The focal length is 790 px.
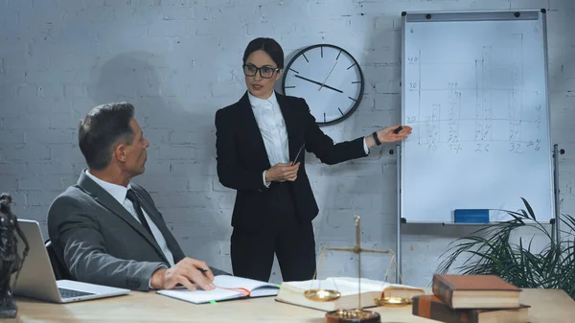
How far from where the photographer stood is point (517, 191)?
4113mm

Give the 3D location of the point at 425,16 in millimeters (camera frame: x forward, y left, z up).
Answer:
(4230, -745, 779)

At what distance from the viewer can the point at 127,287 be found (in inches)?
84.1

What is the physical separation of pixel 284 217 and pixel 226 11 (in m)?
1.34

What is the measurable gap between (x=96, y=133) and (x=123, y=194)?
0.22 m

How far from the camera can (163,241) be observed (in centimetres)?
269

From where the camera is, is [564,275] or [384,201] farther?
[384,201]

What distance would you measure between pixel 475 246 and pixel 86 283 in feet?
8.71

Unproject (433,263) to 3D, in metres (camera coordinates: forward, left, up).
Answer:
(4.36, -0.81, -0.56)

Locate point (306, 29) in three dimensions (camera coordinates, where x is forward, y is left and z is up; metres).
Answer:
(4.43, -0.11, 0.74)

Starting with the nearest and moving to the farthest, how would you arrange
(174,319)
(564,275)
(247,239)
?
1. (174,319)
2. (564,275)
3. (247,239)

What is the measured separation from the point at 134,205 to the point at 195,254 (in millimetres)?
1940

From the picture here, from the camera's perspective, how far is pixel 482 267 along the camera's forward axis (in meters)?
3.58

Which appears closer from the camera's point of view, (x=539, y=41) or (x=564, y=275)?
(x=564, y=275)

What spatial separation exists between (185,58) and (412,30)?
1299mm

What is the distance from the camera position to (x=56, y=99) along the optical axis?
462 centimetres

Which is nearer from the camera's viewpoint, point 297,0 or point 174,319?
point 174,319

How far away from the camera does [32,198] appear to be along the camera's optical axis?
462 centimetres

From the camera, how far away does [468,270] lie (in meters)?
4.03

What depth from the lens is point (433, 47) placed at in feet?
13.8

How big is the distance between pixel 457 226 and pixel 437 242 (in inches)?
5.6

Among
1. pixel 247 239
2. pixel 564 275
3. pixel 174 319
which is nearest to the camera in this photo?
pixel 174 319

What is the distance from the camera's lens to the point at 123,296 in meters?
2.06
